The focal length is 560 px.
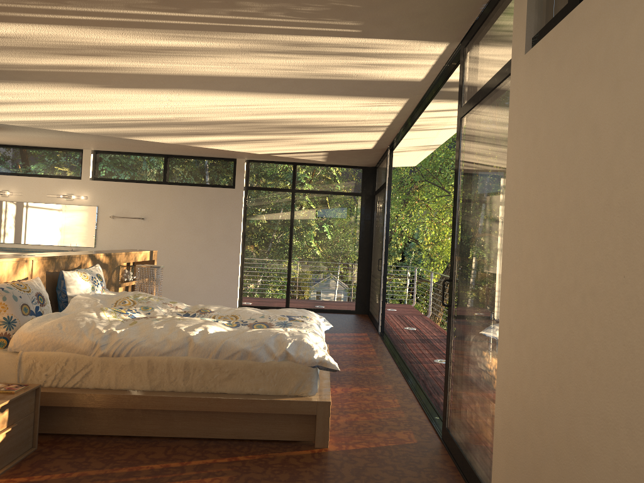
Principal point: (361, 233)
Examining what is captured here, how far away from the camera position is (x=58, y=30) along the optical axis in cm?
269

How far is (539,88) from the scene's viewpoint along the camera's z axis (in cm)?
205

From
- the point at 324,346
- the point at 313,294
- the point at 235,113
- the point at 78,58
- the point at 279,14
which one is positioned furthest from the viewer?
the point at 313,294

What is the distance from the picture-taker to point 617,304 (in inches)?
56.3

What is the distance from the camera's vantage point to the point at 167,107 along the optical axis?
429 cm

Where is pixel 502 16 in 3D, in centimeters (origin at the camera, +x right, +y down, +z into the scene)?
(68, -104, 266)

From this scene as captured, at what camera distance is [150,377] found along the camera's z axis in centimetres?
323

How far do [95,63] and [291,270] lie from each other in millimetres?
6304

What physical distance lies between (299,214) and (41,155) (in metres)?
4.27

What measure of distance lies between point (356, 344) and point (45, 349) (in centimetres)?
379

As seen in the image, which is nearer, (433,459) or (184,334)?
(433,459)

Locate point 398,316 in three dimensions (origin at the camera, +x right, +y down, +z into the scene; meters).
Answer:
(0.63, 1.39, 9.31)

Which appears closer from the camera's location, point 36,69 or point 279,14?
point 279,14

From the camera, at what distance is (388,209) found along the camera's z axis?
757 centimetres

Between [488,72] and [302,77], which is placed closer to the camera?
[488,72]

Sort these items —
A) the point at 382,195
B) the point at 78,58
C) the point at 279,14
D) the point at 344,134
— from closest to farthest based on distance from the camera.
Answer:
the point at 279,14, the point at 78,58, the point at 344,134, the point at 382,195

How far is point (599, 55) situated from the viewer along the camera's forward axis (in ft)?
5.25

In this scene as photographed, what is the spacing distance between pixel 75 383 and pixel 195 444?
782mm

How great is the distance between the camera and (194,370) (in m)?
3.25

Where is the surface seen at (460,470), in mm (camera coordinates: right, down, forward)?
(525, 1258, 2950)

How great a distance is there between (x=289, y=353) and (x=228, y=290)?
19.8 ft

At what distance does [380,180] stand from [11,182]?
5917mm

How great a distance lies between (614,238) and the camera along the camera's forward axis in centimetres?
146
